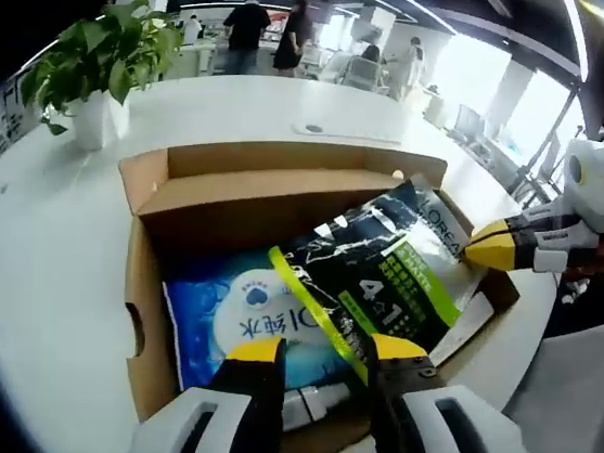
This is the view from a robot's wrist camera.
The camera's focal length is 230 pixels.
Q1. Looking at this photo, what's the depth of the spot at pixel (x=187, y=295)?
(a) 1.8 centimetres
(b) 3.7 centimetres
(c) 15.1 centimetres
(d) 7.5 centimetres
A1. c

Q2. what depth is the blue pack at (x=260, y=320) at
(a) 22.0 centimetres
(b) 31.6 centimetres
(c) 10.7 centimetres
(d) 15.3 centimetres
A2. d

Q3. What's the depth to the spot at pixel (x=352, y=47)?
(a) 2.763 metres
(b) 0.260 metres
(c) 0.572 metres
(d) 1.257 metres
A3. a

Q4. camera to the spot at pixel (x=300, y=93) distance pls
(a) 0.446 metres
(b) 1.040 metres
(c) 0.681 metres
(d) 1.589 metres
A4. c

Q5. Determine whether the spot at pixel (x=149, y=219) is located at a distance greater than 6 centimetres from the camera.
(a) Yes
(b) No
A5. a

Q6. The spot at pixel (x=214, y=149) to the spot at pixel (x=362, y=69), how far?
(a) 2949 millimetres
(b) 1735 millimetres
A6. a

